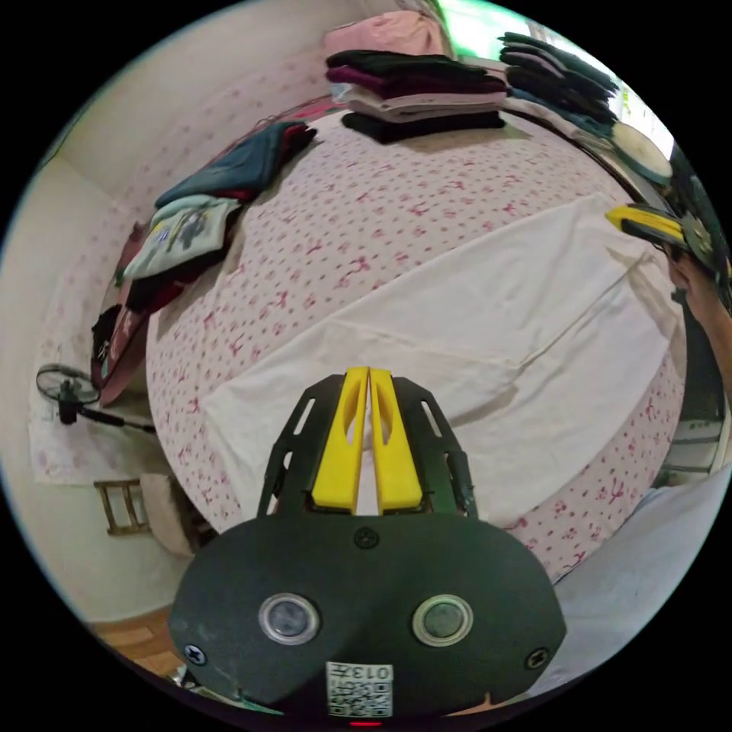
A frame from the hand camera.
1. What's the depth to the point at (438,382)? Roughly is fine.
18 centimeters.
2. Distance of the point at (499,228) from the lens? Roughly is fine.
19 centimeters.
3. In this picture, how far from the camera is the pink-flowered bed located at (366,221)? Roughly is fine. (Use 'n/a' if it's out of view.)
24 centimeters.
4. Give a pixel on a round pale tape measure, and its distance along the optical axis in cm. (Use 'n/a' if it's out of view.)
n/a
